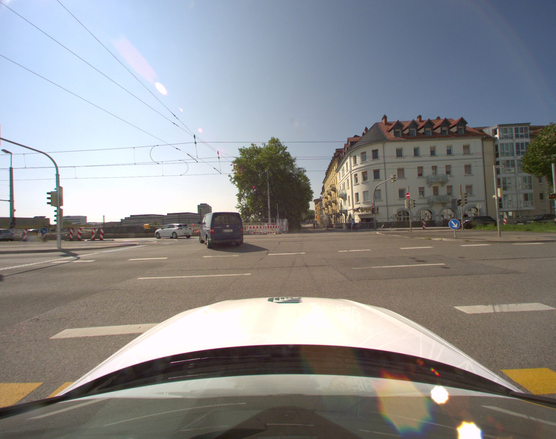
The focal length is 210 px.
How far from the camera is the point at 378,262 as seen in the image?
689 cm

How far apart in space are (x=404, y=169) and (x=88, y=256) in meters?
39.8

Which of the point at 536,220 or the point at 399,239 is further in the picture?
the point at 536,220

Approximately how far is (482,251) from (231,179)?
32692mm

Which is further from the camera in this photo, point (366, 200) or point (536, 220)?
point (366, 200)

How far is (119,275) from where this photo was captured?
6067mm

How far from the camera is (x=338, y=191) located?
178 ft

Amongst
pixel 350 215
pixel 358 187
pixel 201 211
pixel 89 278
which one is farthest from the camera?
pixel 201 211

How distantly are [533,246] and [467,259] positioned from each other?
17.5ft

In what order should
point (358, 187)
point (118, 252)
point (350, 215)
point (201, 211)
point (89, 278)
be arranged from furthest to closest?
point (201, 211) → point (350, 215) → point (358, 187) → point (118, 252) → point (89, 278)

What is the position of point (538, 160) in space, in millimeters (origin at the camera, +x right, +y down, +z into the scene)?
(24676, -5516, 20029)

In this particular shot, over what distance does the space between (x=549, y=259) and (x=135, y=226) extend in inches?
1669

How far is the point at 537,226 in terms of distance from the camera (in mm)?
18763

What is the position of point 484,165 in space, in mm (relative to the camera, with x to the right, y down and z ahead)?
(33588, -8592, 34529)

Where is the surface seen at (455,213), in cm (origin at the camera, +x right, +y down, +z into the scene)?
(2889, -75, 3463)

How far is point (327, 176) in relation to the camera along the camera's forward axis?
243ft

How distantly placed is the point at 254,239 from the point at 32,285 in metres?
11.0

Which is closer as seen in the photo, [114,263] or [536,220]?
[114,263]

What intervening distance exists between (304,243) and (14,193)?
42.2 m

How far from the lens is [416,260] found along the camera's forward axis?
22.7ft

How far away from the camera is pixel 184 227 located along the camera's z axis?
1974 centimetres

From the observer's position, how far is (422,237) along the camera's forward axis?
512 inches

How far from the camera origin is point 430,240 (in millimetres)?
11550
